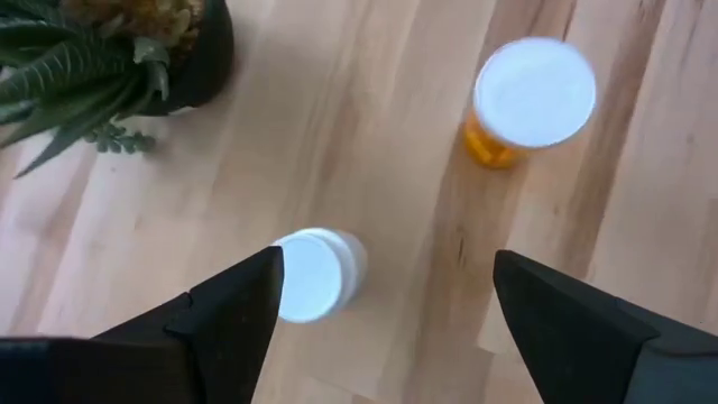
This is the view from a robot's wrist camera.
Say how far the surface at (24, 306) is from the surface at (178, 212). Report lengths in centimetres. 12.5
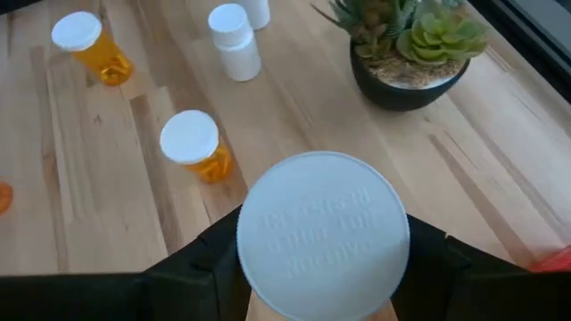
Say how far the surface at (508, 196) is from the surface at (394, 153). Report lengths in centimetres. 10.2
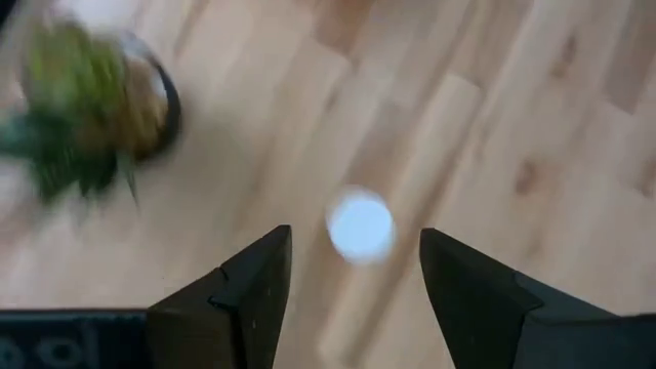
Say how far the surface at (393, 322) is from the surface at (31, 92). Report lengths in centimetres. 31.5
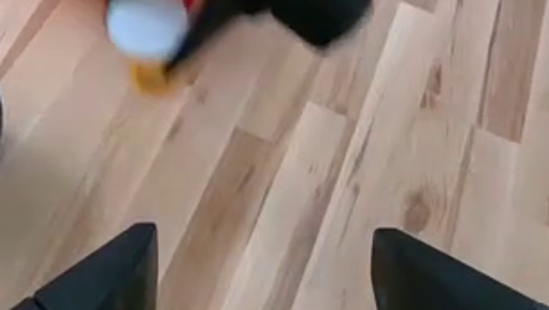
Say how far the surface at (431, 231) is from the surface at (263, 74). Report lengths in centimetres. 17.9
